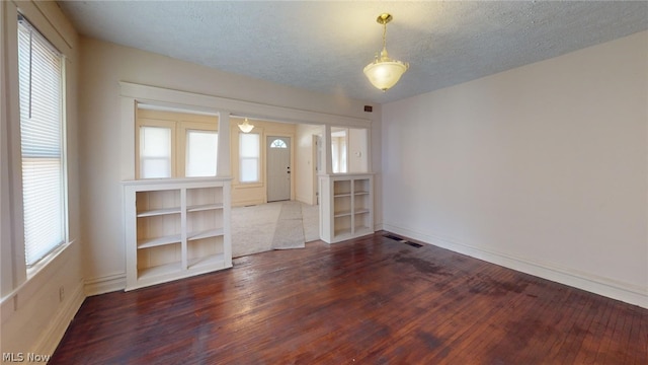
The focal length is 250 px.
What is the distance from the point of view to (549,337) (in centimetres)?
195

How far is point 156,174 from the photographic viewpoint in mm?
5434

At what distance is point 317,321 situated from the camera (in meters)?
2.14

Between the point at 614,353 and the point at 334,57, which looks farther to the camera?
the point at 334,57

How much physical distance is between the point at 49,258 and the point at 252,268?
189 centimetres

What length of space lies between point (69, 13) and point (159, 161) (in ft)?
12.8

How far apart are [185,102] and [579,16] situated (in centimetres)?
396

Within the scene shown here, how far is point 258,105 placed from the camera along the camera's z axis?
11.6ft

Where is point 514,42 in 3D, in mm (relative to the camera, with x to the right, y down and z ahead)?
(1945, -1429, 2502)

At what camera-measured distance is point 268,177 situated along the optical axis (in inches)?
322

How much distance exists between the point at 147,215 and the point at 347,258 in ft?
8.48

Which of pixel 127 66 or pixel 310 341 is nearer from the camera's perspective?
pixel 310 341

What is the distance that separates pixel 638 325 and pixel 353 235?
326 cm

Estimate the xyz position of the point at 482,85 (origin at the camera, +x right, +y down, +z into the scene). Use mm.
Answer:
(2247, -1371, 3482)

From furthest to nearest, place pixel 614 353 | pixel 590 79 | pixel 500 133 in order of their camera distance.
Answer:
pixel 500 133 → pixel 590 79 → pixel 614 353

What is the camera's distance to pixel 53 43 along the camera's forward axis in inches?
74.6

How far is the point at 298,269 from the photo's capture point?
10.6 feet

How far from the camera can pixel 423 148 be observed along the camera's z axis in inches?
170

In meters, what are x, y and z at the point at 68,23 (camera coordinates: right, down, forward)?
(-2.27, -1.40, 2.18)

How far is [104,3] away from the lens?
195 centimetres

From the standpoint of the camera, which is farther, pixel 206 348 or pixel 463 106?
pixel 463 106

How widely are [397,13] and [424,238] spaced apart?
138 inches

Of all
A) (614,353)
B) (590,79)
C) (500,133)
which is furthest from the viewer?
(500,133)
